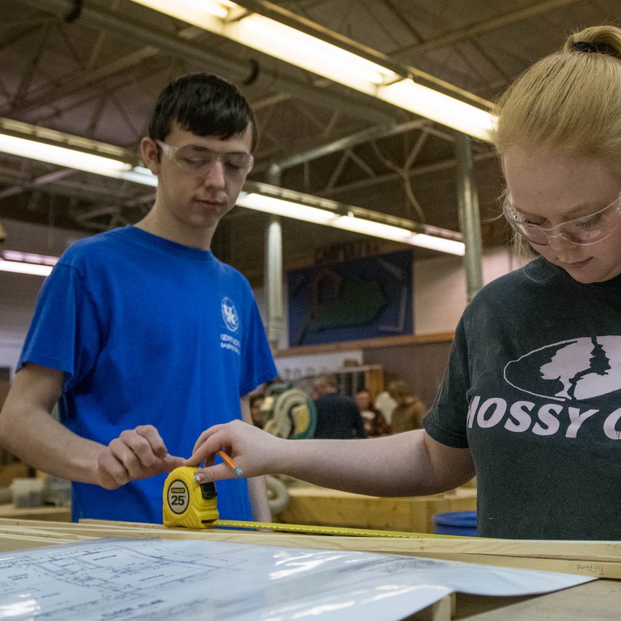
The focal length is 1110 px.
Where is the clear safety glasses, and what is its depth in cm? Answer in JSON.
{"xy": [572, 227], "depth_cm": 123.3}
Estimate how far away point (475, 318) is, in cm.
142.4
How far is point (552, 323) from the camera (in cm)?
133.2
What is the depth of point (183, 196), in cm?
171.6
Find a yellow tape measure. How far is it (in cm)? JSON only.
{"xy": [205, 514], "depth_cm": 135.4}
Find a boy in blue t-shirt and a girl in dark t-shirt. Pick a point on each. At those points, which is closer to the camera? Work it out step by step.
Boy in blue t-shirt: at (148, 328), depth: about 164.1 cm
Girl in dark t-shirt: at (615, 354), depth: about 126.0 cm
Depths: 126.0 < 164.1
Closer to the camera: girl in dark t-shirt
